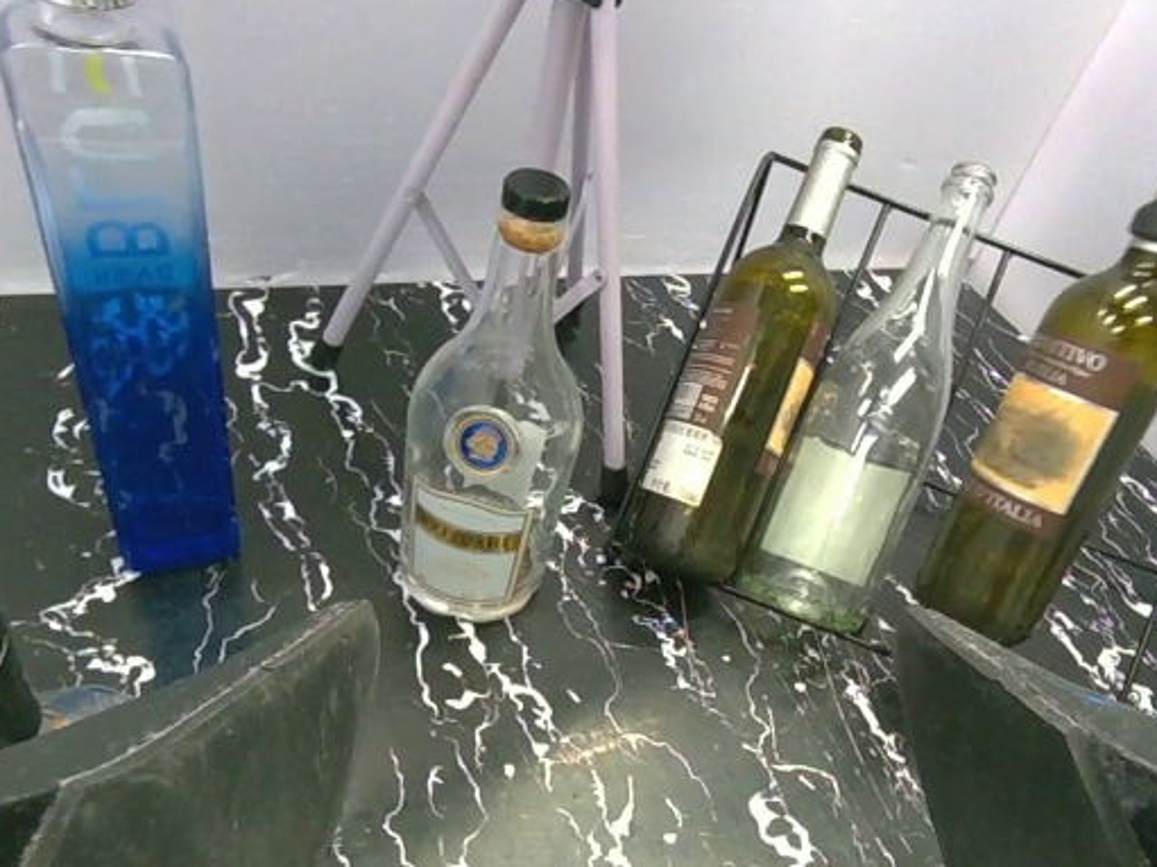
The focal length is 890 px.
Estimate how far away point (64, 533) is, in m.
0.493
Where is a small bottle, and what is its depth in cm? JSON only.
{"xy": [494, 415], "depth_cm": 41.7}
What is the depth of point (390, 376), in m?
0.653
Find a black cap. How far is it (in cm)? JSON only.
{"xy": [535, 193], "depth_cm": 36.6}
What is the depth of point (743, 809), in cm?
48.0
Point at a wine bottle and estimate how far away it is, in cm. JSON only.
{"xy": [1108, 347], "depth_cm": 44.0}
